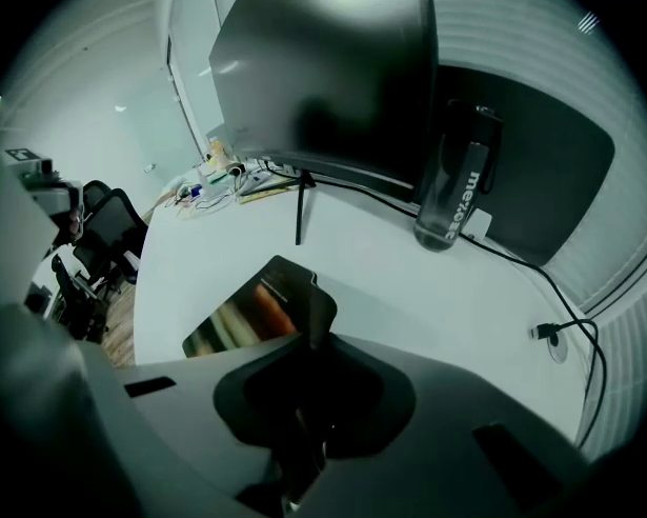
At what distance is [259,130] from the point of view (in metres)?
0.255

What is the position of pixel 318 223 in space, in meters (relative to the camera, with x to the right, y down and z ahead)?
(-0.010, -0.068, 0.300)

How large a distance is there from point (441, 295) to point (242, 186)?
581 mm

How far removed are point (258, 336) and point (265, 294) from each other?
59mm

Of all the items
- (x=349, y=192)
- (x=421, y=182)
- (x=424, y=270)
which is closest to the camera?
(x=421, y=182)

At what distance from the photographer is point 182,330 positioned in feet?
0.613

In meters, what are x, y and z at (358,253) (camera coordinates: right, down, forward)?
(0.054, -0.009, 0.242)

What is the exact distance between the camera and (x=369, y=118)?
0.361 feet

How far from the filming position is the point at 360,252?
0.243 metres

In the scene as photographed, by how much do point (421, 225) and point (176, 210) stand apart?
850mm

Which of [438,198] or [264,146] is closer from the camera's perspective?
[438,198]

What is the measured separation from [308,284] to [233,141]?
546 millimetres

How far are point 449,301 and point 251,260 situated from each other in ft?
1.007

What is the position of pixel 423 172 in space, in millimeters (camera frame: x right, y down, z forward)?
(84, -73, 112)

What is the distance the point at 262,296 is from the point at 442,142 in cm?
29.7

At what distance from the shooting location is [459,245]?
0.727 feet

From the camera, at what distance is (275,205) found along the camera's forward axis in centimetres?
37.0

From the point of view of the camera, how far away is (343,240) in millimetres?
263

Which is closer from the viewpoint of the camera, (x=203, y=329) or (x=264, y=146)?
(x=203, y=329)

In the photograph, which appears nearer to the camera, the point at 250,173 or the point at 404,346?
the point at 404,346

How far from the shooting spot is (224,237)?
32.1 cm

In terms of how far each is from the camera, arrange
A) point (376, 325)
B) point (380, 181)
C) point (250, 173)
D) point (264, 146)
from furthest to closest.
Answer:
point (250, 173) > point (264, 146) > point (376, 325) > point (380, 181)

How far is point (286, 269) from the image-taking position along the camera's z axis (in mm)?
237
